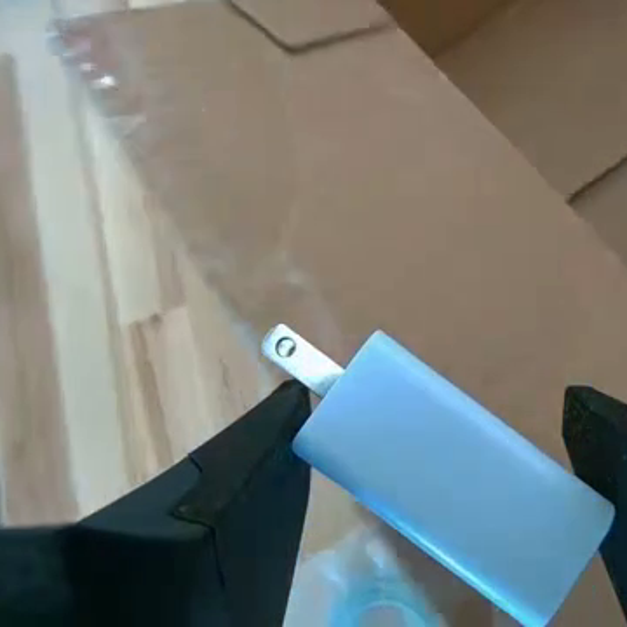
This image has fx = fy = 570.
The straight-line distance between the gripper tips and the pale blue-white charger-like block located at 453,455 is 2.3 cm.
